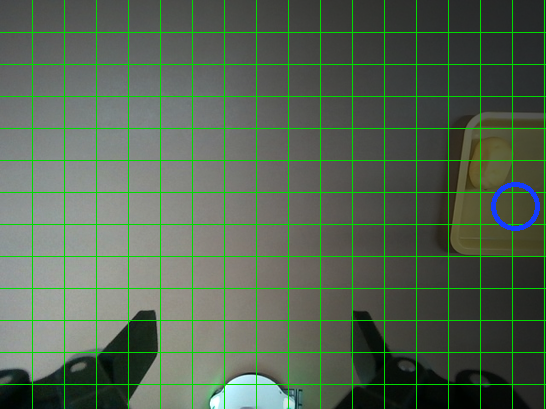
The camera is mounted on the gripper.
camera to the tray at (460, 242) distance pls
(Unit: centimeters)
62.8 cm.

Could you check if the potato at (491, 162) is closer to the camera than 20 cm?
No.

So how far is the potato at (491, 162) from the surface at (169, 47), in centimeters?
60.3 cm.

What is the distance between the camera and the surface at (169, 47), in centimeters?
58.9 cm.

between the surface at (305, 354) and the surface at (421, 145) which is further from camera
The surface at (305, 354).

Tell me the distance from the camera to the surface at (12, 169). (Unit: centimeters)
64.4 cm.

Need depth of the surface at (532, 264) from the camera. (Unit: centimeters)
64.4 cm.

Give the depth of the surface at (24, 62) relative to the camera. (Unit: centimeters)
60.2 cm.

